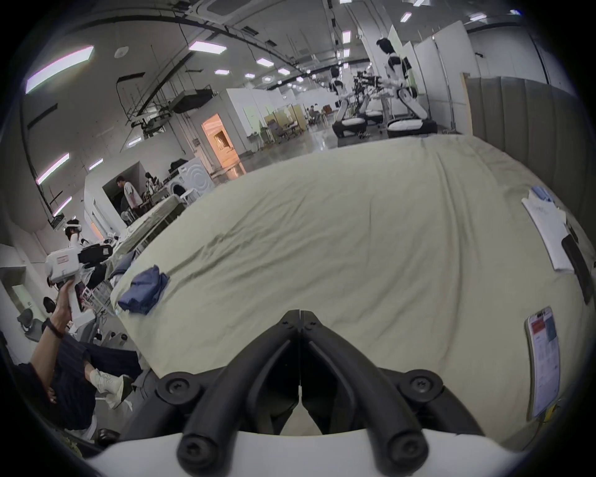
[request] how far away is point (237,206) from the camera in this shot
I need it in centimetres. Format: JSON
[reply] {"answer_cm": 68.1}
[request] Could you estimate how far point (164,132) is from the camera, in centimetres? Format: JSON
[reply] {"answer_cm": 519.9}
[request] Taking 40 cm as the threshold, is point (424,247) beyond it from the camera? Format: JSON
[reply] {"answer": false}
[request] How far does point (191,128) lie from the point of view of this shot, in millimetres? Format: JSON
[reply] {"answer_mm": 5971}
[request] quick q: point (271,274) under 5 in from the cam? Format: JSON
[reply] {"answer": false}
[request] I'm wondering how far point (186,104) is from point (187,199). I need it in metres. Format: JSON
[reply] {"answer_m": 5.596}
